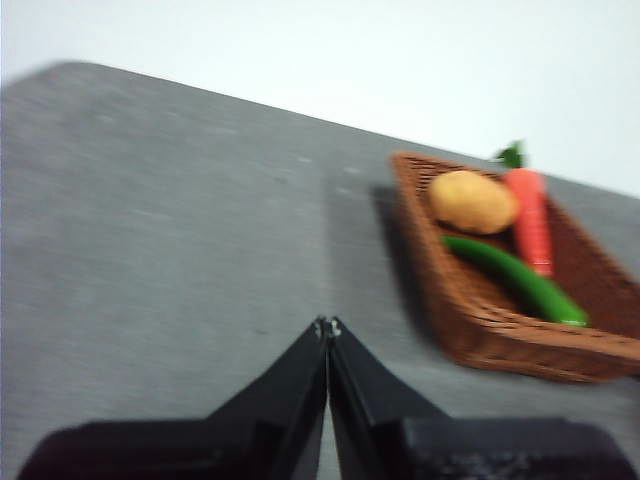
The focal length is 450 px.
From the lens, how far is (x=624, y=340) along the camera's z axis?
290 mm

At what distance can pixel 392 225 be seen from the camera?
1.589ft

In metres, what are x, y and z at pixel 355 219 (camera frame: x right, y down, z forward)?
(0.029, -0.022, 0.473)

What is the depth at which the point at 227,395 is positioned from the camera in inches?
9.87

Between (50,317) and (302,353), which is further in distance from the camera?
(50,317)

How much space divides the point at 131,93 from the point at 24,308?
0.425 metres

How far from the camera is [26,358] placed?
0.236m

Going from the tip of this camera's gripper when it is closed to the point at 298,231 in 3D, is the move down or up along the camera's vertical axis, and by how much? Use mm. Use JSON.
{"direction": "up", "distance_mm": 35}

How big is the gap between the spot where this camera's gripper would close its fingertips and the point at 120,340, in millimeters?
178

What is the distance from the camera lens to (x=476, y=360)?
314mm

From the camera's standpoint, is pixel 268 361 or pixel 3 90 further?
pixel 3 90

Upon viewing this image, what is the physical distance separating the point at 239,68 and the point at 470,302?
1.845ft

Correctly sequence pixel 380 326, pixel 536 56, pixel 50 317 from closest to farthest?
pixel 50 317 → pixel 380 326 → pixel 536 56

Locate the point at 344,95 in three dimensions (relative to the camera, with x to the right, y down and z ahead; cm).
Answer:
(2.8, -23.6, 73.8)

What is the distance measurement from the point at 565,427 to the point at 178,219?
36.2 centimetres

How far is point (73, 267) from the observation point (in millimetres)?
301

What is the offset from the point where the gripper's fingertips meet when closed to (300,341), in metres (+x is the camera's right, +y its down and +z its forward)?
(-0.007, -0.002, -0.020)

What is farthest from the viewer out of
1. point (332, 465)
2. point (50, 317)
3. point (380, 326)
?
point (380, 326)

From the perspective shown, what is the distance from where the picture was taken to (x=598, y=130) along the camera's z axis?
2.670 feet

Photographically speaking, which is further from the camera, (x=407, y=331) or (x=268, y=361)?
(x=407, y=331)

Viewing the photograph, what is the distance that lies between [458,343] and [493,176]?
0.907ft

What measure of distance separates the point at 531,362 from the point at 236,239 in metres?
0.240

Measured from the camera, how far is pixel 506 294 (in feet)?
1.333

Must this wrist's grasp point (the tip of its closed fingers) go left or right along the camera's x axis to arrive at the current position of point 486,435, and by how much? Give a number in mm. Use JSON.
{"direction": "right", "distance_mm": 19}

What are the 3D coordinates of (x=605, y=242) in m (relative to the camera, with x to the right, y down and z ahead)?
(0.380, 0.003, 0.624)

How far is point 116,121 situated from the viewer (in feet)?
1.681

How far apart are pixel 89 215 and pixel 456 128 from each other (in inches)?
24.50
